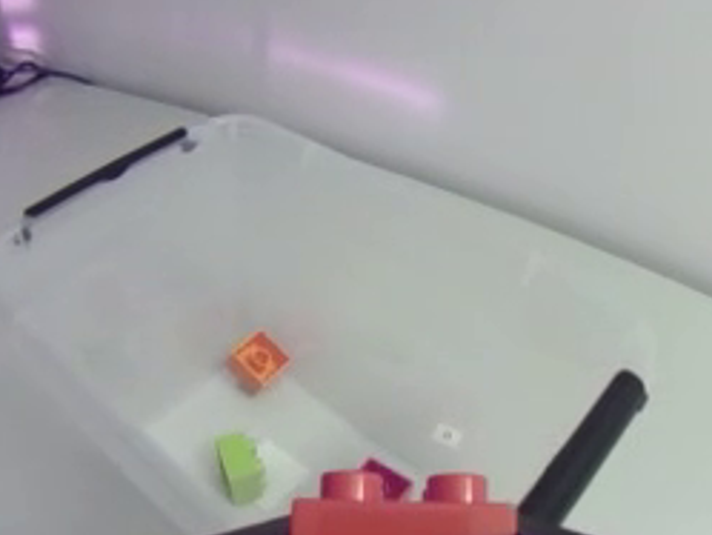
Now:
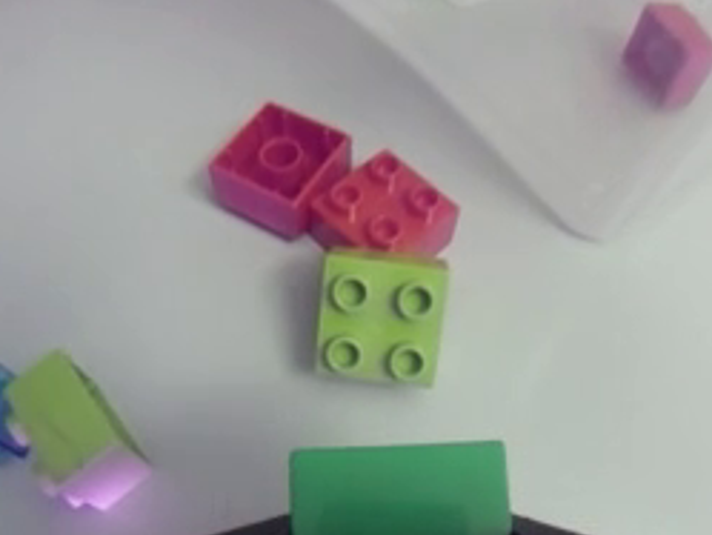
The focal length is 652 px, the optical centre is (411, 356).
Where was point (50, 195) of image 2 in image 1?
out of view
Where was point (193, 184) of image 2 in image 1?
out of view
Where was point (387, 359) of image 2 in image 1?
out of view
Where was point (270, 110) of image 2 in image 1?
out of view
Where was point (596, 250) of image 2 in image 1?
out of view
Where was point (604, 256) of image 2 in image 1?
out of view
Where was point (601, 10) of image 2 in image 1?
hidden
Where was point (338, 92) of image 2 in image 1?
out of view
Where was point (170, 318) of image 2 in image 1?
out of view
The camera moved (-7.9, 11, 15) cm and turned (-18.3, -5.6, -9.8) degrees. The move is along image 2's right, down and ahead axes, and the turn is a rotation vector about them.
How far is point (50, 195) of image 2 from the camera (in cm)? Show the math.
In image 1: out of view, so can't triangulate
Depth by eye ≈ 19.8 cm
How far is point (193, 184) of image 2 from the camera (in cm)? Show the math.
In image 1: out of view, so can't triangulate
Depth by eye ≈ 20.4 cm
